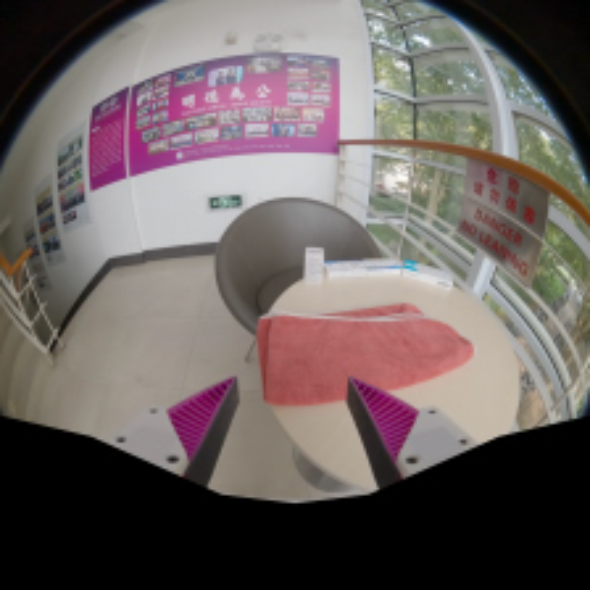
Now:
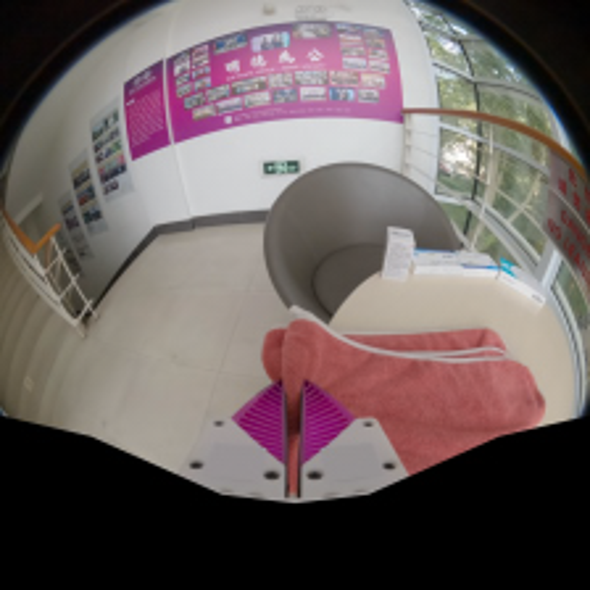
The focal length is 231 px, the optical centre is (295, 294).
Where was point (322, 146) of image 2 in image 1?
[263, 181]
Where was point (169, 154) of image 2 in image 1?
[125, 186]
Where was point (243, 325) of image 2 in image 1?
[198, 347]
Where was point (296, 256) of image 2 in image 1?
[242, 280]
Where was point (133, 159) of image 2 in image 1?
[91, 190]
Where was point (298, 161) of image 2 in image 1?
[241, 196]
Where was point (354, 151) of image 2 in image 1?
[291, 184]
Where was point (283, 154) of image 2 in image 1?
[227, 189]
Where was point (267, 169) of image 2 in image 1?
[212, 204]
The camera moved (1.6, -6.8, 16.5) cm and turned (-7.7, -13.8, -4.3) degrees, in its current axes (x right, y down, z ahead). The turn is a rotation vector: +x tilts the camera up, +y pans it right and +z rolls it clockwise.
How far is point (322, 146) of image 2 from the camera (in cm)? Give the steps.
In image 1: (263, 181)
Lens distortion: too large to triangulate
Depth by eye ≈ 173.7 cm
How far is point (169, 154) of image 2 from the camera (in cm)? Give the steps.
In image 1: (125, 186)
Lens distortion: too large to triangulate
Depth by eye ≈ 180.6 cm
